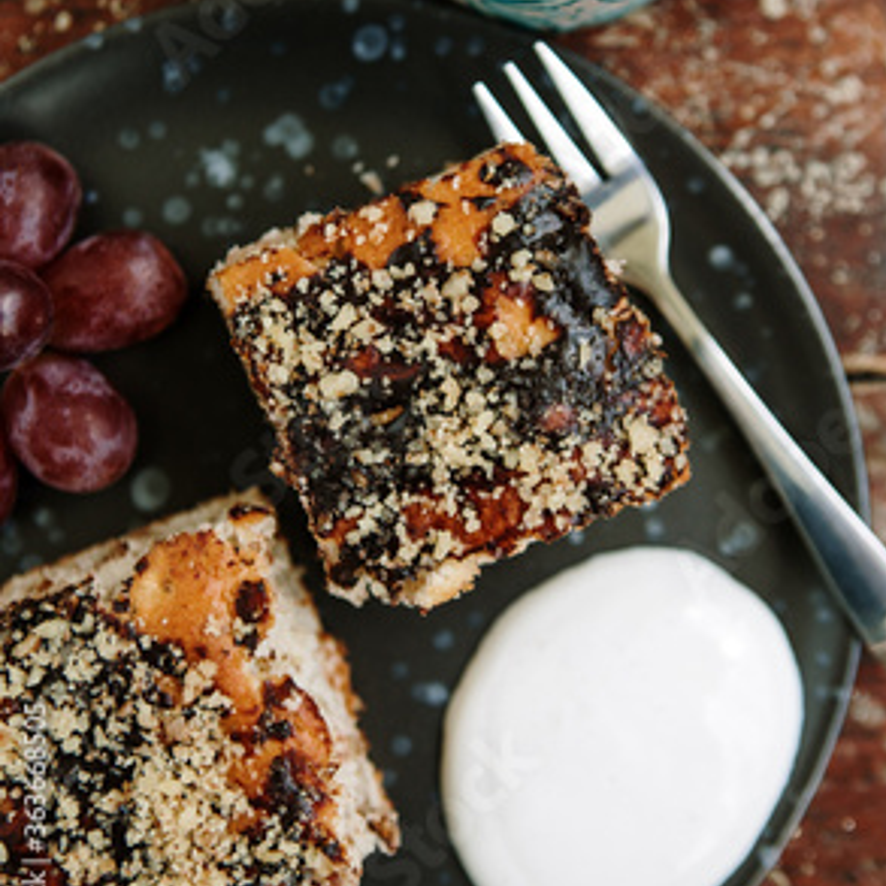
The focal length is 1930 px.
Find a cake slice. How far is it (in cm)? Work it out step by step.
Pixel: (452, 376)
Opposite edges: (228, 255), (663, 491)
Size in the image = √((663 − 228)² + (491 − 255)²) = 495 px
Actual size ≈ 9.2 cm
Depth = focal length × actual size / size in the image = 1930 × 9.2 / 495 = 35.9 cm
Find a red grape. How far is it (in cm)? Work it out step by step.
Pixel: (113, 291)
Opposite edges: (55, 315), (179, 267)
Size in the image = √((179 − 55)² + (315 − 267)²) = 133 px
Actual size ≈ 2.6 cm
Depth = focal length × actual size / size in the image = 1930 × 2.6 / 133 = 37.7 cm
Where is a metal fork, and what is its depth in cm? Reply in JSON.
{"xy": [784, 461], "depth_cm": 38.8}
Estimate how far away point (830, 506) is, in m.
0.386
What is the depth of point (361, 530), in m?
0.360
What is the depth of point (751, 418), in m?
0.391
